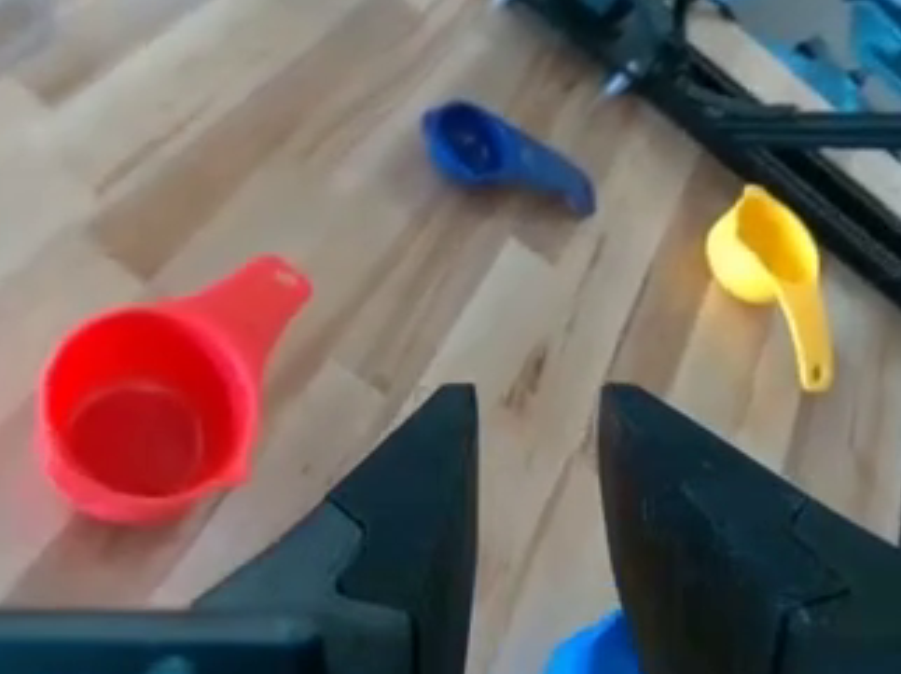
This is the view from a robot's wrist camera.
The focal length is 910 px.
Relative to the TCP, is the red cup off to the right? no
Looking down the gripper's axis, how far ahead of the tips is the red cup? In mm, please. 245 mm
